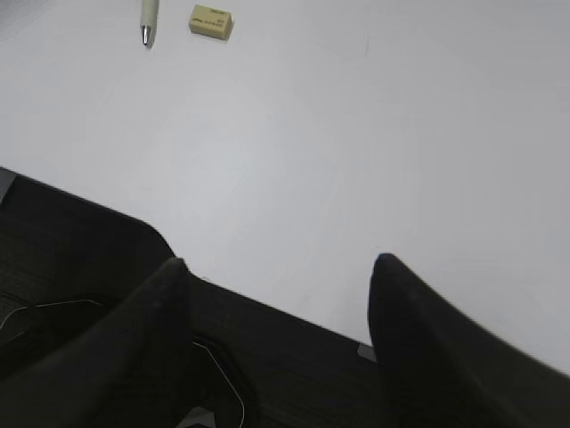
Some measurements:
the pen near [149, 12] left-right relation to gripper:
Left
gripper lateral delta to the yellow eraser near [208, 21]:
Left: 0.06 metres
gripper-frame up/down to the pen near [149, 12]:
Up: 0.06 metres
